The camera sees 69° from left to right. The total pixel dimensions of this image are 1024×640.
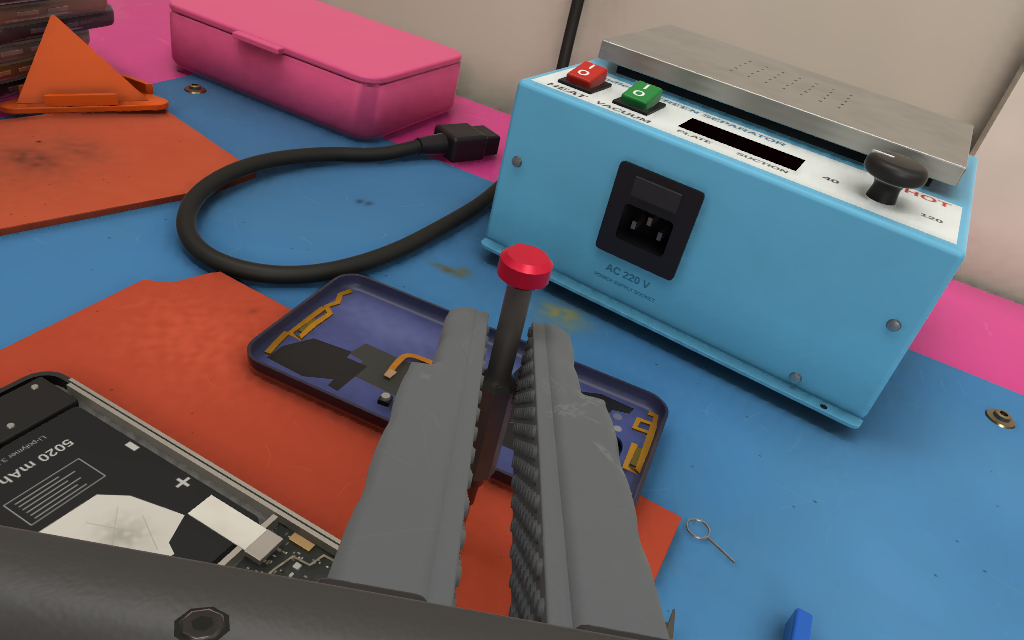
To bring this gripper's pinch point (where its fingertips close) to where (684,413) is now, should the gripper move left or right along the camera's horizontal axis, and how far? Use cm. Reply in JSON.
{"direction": "right", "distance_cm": 8.1}

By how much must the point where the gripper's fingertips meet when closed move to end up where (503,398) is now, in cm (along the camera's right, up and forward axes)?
(0.0, -1.2, -0.4)

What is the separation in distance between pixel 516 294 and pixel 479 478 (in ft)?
0.212

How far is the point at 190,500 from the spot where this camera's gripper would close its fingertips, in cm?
11.0

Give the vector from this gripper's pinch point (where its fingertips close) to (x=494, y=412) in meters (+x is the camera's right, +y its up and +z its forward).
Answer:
(-0.002, -0.016, -0.002)

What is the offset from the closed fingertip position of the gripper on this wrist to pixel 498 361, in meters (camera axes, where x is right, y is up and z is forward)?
(-0.001, -0.001, -0.009)

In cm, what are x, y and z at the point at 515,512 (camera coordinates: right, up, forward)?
(0.1, -3.8, 14.6)

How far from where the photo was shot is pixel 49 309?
309mm

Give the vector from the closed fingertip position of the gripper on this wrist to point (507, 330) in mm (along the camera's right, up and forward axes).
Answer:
(2, 7, -14)

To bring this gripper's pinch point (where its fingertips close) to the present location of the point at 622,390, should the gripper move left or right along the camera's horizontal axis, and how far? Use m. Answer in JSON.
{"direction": "right", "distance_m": 0.052}

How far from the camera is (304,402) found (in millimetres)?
288

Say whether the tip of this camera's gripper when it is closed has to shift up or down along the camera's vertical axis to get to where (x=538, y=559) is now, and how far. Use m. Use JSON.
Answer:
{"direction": "down", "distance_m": 0.024}

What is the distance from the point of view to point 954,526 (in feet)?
1.021

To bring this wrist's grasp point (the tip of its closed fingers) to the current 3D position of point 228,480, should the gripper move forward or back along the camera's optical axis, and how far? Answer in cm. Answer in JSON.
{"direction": "forward", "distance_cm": 3.1}

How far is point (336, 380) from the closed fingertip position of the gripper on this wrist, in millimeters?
115

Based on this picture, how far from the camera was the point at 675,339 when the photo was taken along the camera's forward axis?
14.48 inches

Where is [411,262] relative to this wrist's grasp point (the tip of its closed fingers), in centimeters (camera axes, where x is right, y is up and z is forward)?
(-5.1, 4.1, 18.9)

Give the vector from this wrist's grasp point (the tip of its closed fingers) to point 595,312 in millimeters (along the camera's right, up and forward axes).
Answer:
(47, 14, 185)
